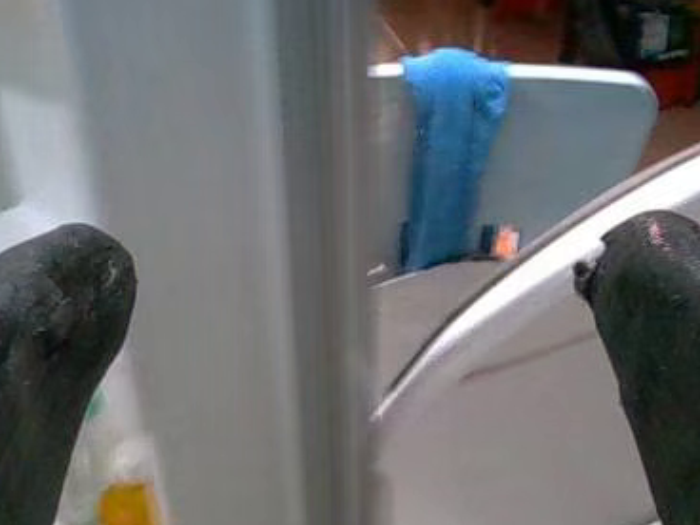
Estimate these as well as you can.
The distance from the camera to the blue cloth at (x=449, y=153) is 33.0 inches.
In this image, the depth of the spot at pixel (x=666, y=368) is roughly 3.3 inches.
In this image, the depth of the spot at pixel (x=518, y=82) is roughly 31.9 inches.
